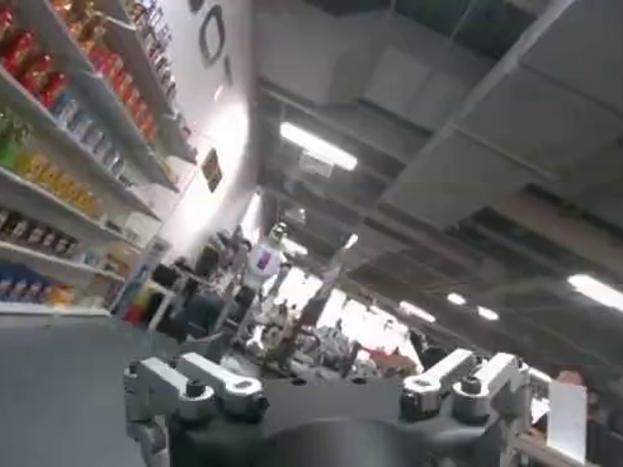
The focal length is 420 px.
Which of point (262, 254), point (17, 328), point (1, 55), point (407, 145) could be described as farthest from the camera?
point (407, 145)

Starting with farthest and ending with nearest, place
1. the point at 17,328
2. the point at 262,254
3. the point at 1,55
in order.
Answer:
the point at 262,254 > the point at 17,328 > the point at 1,55

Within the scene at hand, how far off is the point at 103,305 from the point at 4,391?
2459 millimetres

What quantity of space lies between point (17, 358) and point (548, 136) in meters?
3.931

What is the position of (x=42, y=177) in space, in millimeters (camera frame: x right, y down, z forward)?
(-1309, -274, 2005)

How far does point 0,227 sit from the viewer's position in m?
1.976

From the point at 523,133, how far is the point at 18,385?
3.836m

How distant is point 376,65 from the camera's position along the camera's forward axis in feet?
15.191

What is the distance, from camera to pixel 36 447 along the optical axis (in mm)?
1363

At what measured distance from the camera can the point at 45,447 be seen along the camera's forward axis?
1392mm

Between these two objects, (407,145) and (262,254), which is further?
(407,145)

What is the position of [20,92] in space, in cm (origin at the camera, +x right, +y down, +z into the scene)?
(-107.5, -52.3, 152.5)

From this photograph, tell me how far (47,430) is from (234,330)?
2.819 metres

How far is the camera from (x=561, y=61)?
2.751 m

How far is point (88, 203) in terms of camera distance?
8.580 ft

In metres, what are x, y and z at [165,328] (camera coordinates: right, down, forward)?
(-1.918, 1.242, 5.447)

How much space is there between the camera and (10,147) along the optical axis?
1.665m

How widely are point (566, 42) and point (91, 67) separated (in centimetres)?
270.6

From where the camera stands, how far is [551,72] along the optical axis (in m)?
2.859

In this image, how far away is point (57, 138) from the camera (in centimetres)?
207.9

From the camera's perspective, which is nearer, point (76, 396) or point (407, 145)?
point (76, 396)

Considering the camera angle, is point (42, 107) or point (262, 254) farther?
point (262, 254)

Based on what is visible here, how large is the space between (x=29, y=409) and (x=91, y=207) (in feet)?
4.648
